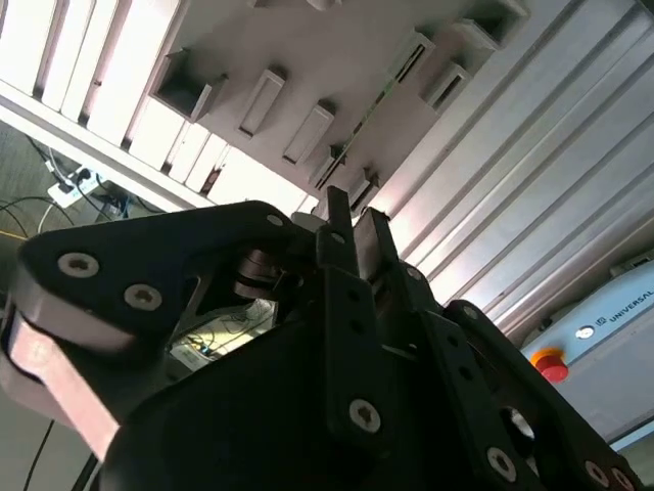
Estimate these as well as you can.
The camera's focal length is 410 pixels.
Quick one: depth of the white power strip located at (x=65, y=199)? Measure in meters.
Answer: 1.306 m
